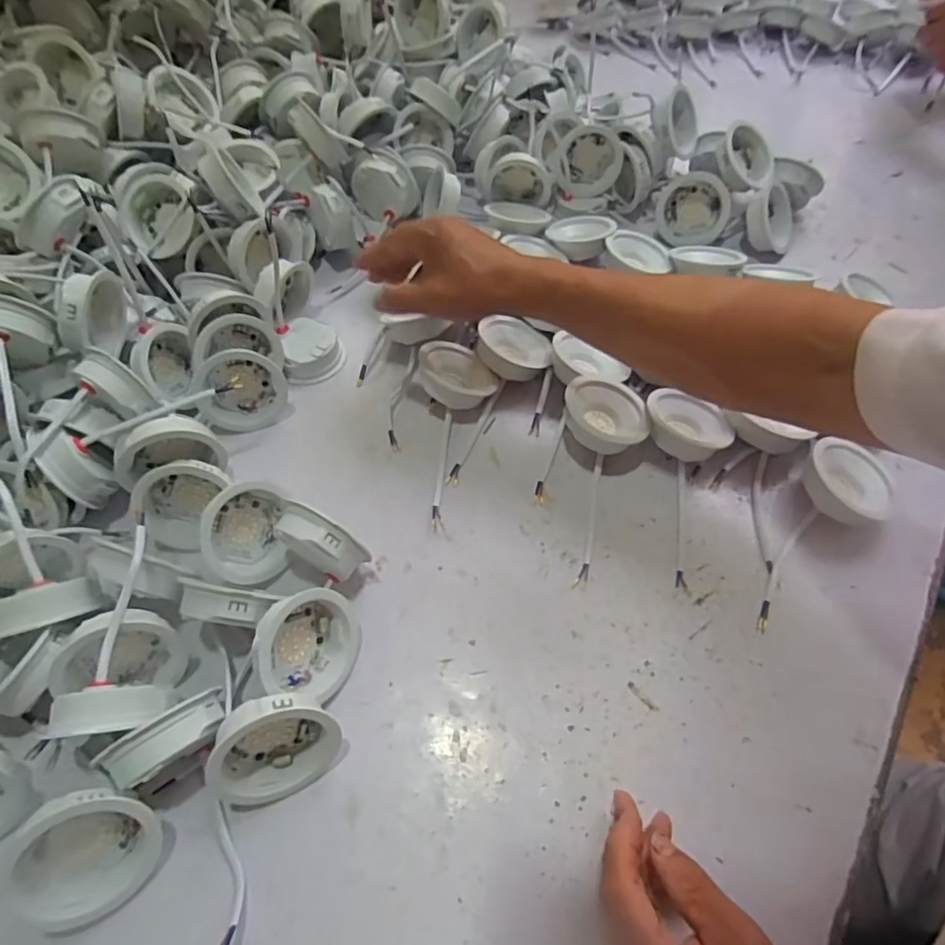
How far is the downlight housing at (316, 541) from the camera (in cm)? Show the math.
Endpoints: (281, 505), (369, 561)
Actual span: about 7.2 cm
Apparent span = sqrt((369 - 281)^2 + (561 - 505)^2) = 104 px
Focal length: about 580 px
Depth = focal length * actual span / apparent span = 580 * 7.2 / 104 = 40.2 cm
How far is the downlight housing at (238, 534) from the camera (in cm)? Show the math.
Endpoints: (244, 483), (244, 586)
Actual span: about 7.3 cm
Apparent span = 586 - 483 = 103 px
Depth = focal length * actual span / apparent span = 580 * 7.3 / 103 = 41.1 cm
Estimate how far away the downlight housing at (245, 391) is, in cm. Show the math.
Endpoints: (191, 389), (288, 389)
Actual span: about 8.2 cm
Apparent span = 288 - 191 = 97 px
Depth = focal length * actual span / apparent span = 580 * 8.2 / 97 = 49.0 cm
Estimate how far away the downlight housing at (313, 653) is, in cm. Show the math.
Endpoints: (322, 587), (322, 705)
Actual span: about 7.6 cm
Apparent span = 705 - 587 = 118 px
Depth = focal length * actual span / apparent span = 580 * 7.6 / 118 = 37.4 cm
